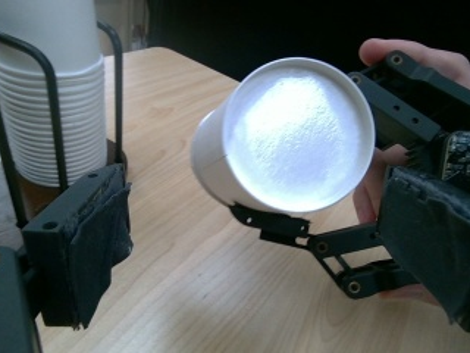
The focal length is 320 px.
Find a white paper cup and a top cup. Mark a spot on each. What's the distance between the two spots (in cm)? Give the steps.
White paper cup: pixel (282, 143), depth ≈ 11.1 cm
Top cup: pixel (53, 24), depth ≈ 19.4 cm
Gap across the image ≈ 14.9 cm
Depth gap = 19.4 − 11.1 = 8.3 cm
Straight-line distance = √(gap across the image² + depth gap²) = √(14.9² + 8.3²) = 17.1 cm
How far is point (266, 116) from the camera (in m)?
0.11
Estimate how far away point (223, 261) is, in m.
0.25
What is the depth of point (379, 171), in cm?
18.2
